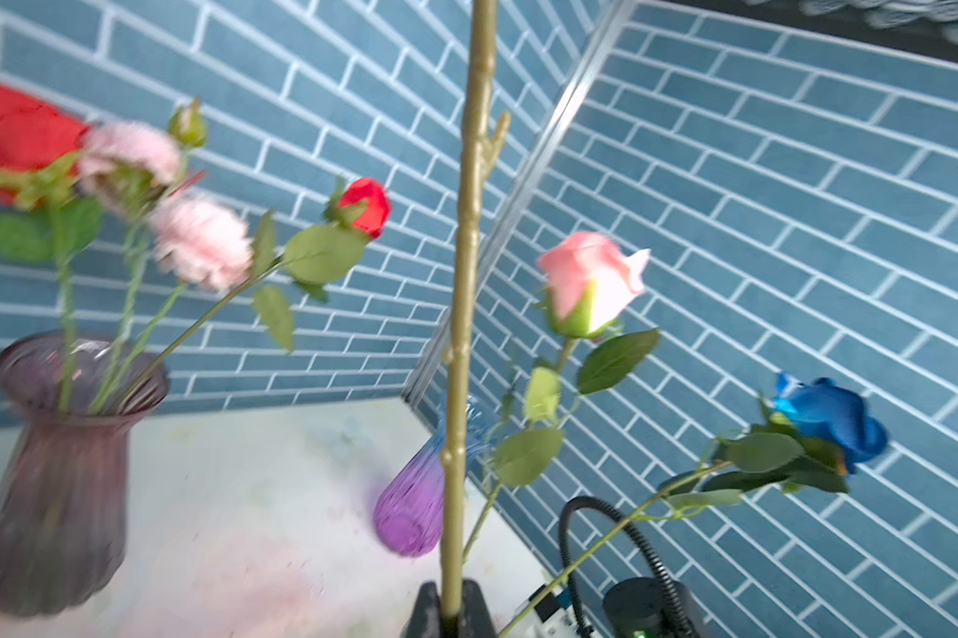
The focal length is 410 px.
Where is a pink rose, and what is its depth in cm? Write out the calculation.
Position in the image: (595, 279)
Edges: (547, 279), (639, 294)
Span in the image = √((639 − 547)² + (294 − 279)²) = 93 px
Real span ≈ 5.3 cm
Depth = focal length × real span ÷ span in the image = 410 × 5.3 ÷ 93 = 23.4 cm
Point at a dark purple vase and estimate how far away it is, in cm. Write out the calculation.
Position in the image: (47, 554)
Edges: (49, 613), (87, 336)
Span in the image = √((87 − 49)² + (613 − 336)²) = 280 px
Real span ≈ 22.6 cm
Depth = focal length × real span ÷ span in the image = 410 × 22.6 ÷ 280 = 33.1 cm
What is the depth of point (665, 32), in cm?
68.0
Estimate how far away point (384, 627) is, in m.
0.506
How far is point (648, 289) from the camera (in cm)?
69.0
